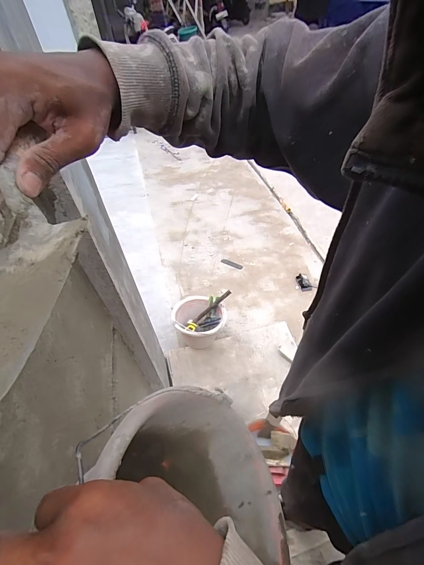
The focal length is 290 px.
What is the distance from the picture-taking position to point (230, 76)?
0.937 feet

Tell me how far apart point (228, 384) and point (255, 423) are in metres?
0.233

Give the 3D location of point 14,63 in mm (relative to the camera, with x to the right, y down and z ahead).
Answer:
(-124, -138, 180)

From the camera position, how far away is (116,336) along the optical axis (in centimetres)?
73.5

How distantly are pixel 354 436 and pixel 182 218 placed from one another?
184.6 centimetres

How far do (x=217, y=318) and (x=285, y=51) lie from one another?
1.070 m

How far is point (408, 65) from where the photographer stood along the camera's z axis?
0.370ft

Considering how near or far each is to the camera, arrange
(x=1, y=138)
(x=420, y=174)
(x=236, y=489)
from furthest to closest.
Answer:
(x=236, y=489) > (x=1, y=138) > (x=420, y=174)

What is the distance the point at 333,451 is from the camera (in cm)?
33.7

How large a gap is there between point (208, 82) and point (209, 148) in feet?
0.275

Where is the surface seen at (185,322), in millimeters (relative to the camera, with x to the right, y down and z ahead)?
(-119, 182, 1304)

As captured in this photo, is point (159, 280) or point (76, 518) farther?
point (159, 280)

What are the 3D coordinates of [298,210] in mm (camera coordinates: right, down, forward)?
(624, -514, 2046)

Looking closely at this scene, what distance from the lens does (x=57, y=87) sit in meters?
0.196

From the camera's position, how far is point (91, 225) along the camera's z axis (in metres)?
0.558

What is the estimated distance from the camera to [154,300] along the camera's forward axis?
1502 millimetres

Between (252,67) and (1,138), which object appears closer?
(1,138)

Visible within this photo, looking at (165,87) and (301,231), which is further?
(301,231)

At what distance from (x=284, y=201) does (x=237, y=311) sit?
1.065 m

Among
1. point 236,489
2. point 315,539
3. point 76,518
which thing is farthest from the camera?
point 315,539

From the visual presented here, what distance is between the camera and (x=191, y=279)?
64.23 inches

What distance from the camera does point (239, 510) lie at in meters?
0.344

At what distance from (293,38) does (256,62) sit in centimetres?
4.1
